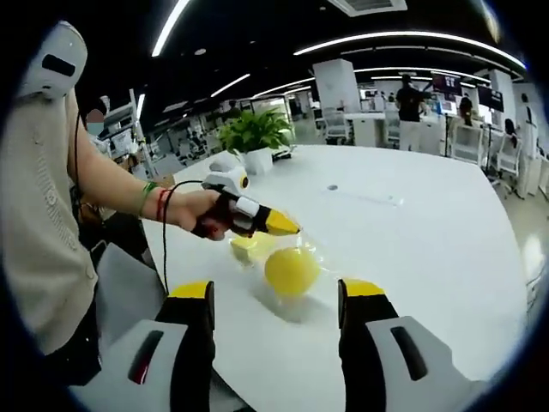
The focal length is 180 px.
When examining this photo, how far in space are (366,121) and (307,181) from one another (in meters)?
2.713

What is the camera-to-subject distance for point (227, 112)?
17.715 ft

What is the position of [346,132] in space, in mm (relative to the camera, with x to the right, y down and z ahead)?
(1322, -1303, 2991)

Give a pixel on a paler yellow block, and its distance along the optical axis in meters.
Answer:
(244, 249), 0.384 meters

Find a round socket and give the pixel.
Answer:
[333,187]

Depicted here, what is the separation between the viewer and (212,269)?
402 mm

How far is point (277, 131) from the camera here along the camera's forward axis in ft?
2.792

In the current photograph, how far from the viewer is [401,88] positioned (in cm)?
176.4

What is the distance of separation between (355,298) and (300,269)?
0.567ft

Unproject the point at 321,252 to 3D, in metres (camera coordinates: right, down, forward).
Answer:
(0.100, 0.108, 0.376)

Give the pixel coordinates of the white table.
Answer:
[428, 258]

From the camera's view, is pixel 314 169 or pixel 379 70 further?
pixel 379 70

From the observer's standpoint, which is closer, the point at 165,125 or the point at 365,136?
the point at 365,136

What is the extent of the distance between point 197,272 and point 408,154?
1.083 meters

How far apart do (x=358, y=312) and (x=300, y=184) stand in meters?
0.662

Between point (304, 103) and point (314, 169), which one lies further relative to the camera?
point (304, 103)

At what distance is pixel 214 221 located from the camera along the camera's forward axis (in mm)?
290

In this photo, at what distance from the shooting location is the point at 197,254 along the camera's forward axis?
0.461m

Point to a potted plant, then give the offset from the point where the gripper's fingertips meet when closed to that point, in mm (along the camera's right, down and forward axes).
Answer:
(250,132), offset (-126, -386, 674)

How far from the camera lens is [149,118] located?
172.58 inches

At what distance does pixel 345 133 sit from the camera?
3020mm

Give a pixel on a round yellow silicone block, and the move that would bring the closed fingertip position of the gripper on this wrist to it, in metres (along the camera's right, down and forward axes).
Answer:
(292, 271), offset (0.012, 0.040, 0.112)
